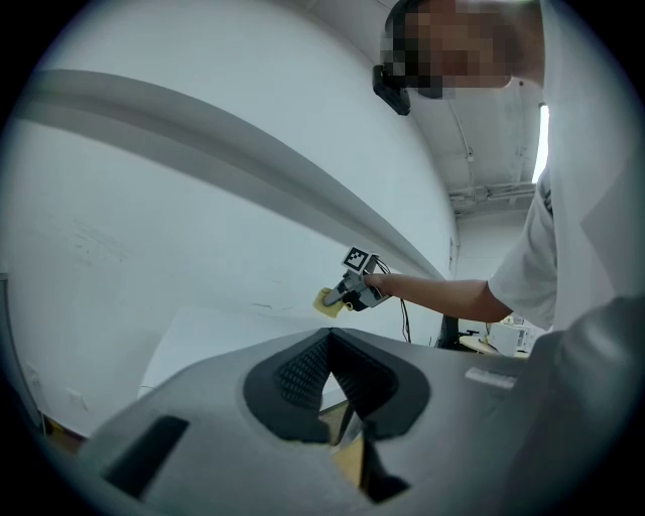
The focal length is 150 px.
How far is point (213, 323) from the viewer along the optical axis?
1.360 ft

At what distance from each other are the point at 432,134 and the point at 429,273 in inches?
72.68

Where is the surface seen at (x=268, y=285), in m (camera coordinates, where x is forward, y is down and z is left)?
(0.539, 0.106, 0.208)

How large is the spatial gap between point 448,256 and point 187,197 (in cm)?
287.7

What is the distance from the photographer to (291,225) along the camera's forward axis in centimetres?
59.2

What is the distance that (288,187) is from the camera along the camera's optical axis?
57.7cm

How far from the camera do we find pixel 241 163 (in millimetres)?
456

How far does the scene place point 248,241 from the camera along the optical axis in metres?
0.493

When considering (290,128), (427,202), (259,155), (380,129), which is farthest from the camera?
(427,202)

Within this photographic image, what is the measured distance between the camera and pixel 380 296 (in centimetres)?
36.4

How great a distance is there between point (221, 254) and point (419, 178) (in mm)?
1543

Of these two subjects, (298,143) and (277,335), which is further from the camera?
(277,335)

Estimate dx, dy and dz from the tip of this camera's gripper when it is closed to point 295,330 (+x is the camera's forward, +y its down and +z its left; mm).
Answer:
(497, 258, 131)

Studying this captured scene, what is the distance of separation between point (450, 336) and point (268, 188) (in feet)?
11.014

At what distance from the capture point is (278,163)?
1.626ft

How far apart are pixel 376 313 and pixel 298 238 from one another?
744 millimetres

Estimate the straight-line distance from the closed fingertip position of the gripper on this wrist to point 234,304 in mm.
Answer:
486

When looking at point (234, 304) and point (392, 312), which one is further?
point (392, 312)

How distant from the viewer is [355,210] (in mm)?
718

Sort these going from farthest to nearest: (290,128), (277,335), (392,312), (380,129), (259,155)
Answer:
(392,312)
(380,129)
(277,335)
(259,155)
(290,128)

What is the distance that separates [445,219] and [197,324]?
110.02 inches

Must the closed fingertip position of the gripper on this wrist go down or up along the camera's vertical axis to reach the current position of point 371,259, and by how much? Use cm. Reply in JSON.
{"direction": "up", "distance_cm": 4.7}

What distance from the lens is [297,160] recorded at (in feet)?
1.530

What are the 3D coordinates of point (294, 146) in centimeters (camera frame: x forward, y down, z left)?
(41.9, -35.4, 9.6)

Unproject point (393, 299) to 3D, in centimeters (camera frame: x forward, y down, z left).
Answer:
(111.6, 33.7, -54.2)

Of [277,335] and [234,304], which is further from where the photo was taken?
[277,335]

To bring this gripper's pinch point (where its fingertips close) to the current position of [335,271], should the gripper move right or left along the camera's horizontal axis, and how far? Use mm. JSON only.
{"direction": "right", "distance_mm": 43}
